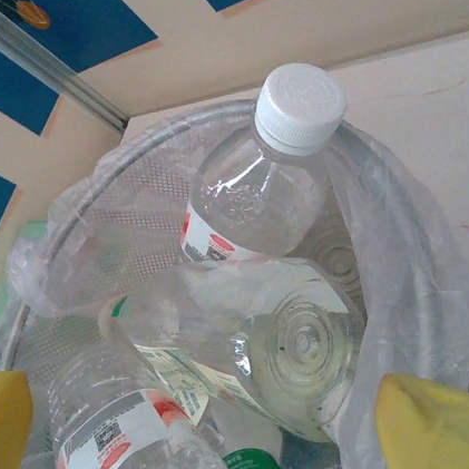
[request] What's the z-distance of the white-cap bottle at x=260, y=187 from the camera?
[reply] Roughly 0.184 m.
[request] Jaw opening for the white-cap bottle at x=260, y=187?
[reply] Roughly 0.055 m.
